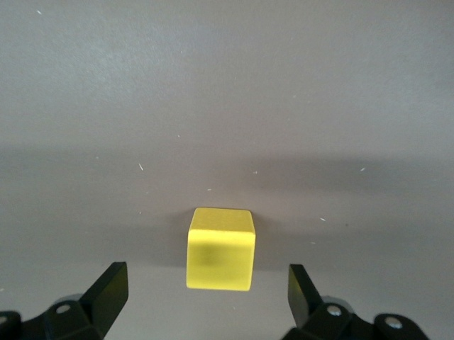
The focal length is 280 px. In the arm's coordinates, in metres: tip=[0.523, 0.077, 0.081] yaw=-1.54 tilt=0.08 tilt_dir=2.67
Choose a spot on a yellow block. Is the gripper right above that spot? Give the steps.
Yellow block: pixel (221, 236)
Going straight down, the gripper lands at: (215, 243)
Offset right in the picture ≈ 0.004 m
Offset up in the picture ≈ 0.004 m
Picture right, in the arm's axes = (cos(yaw), sin(yaw)) = (cos(-1.54), sin(-1.54)) = (0.031, -1.000)
Picture up, in the arm's axes = (-sin(yaw), cos(yaw)) = (1.000, 0.031)
Move = offset right × picture right + offset up × picture up = 0.004 × (0.031, -1.000) + 0.004 × (1.000, 0.031) = (0.004, -0.004) m
Target = tip + move = (0.523, 0.077) + (0.004, -0.004) = (0.527, 0.073) m
Length of the move = √(0.004² + (-0.004)²) = 0.006 m
Lined up (within 0.02 m)? 0.006 < 0.02, so yes
